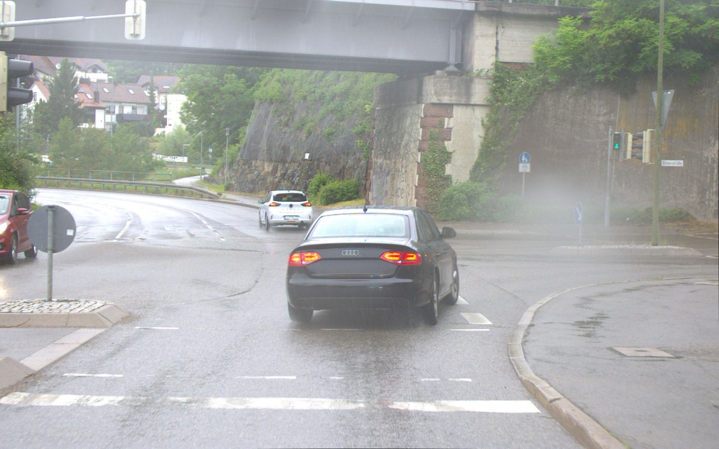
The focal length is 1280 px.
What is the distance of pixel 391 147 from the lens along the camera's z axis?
179 feet

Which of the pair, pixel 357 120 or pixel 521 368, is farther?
pixel 357 120

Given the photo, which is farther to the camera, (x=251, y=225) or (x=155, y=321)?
(x=155, y=321)

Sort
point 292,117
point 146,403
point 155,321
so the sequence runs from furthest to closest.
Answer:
point 292,117 > point 155,321 > point 146,403

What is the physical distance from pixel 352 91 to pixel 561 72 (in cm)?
2319

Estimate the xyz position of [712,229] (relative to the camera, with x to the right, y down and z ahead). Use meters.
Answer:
(11.51, 0.31, 41.60)

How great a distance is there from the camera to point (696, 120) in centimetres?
4423

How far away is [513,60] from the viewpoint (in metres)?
48.2

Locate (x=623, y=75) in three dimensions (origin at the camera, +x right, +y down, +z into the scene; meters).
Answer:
(9.31, -5.02, 44.90)

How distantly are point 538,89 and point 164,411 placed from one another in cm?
3957

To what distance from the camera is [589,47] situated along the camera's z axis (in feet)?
154

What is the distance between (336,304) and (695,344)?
382 centimetres

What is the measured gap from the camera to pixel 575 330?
14344 millimetres

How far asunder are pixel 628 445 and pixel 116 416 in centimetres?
354

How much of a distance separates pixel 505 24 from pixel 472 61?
6.40 feet

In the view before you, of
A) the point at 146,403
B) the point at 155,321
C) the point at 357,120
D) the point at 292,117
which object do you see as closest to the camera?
the point at 146,403

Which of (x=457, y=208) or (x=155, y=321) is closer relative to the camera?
(x=155, y=321)

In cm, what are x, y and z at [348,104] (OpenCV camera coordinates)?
(-46, -613, 6888)

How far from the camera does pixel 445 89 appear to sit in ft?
157

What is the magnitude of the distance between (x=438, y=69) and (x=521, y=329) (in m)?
38.2

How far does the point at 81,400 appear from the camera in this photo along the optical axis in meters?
9.43

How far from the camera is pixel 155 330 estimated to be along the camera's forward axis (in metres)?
14.4

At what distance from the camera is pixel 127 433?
8310mm
